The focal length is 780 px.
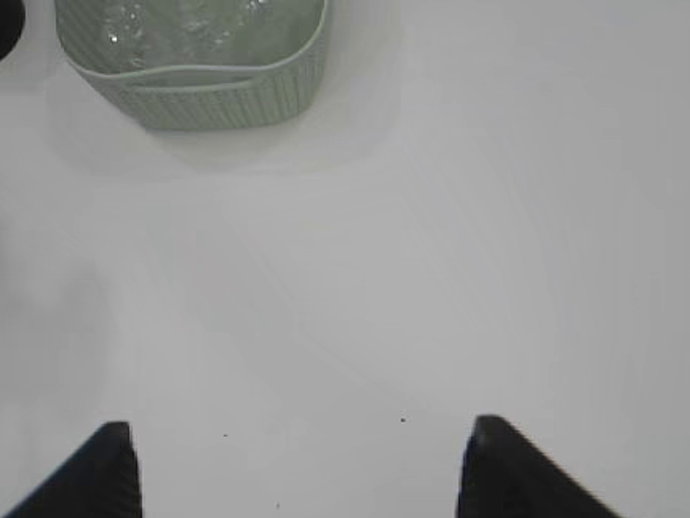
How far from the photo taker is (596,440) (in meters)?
0.435

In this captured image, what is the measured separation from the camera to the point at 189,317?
46.7 cm

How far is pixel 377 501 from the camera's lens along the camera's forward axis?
0.432m

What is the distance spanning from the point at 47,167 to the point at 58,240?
52mm

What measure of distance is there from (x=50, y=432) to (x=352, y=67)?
0.292m

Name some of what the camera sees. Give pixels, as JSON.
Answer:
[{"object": "clear plastic sheet", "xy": [187, 0]}]

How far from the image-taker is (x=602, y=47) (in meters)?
0.502

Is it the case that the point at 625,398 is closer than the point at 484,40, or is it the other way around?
the point at 625,398

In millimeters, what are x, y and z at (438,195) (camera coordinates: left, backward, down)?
(-56, -480, -38)

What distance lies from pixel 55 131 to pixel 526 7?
0.315 m

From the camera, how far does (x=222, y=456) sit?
443mm

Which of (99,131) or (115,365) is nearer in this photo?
(115,365)

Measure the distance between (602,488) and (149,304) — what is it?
0.277 m

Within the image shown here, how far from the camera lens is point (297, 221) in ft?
1.577

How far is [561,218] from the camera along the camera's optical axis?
47.2 cm

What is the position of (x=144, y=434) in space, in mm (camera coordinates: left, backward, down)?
(117, -449, 102)

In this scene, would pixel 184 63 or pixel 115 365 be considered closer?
pixel 115 365

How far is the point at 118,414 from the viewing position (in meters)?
0.453
